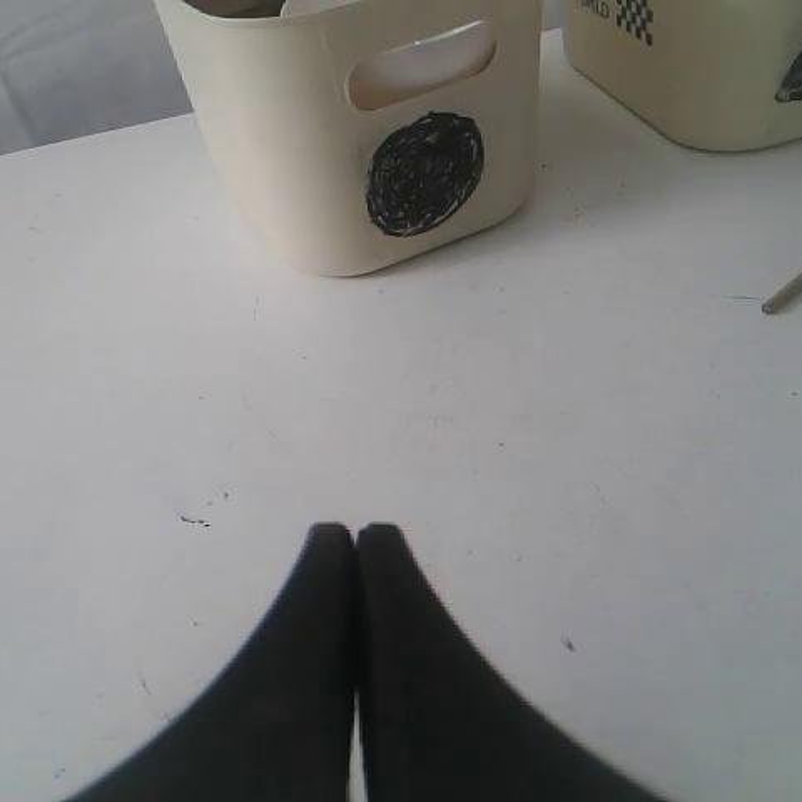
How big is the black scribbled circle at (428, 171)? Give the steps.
Actual size ~ 6.9 cm
Edge pixels: (367, 205), (482, 143)
Size in pixels = sqrt((482 - 367)**2 + (205 - 143)**2) = 131 px
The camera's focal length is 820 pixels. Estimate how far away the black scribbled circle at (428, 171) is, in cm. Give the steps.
Distance = focal length * actual size / size in pixels = 820 * 6.9 / 131 = 43.2 cm
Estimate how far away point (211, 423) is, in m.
0.391
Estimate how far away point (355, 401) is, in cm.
38.6
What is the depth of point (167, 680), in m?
0.285
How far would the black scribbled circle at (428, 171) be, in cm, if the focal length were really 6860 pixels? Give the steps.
Distance = focal length * actual size / size in pixels = 6860 * 6.9 / 131 = 361.3 cm
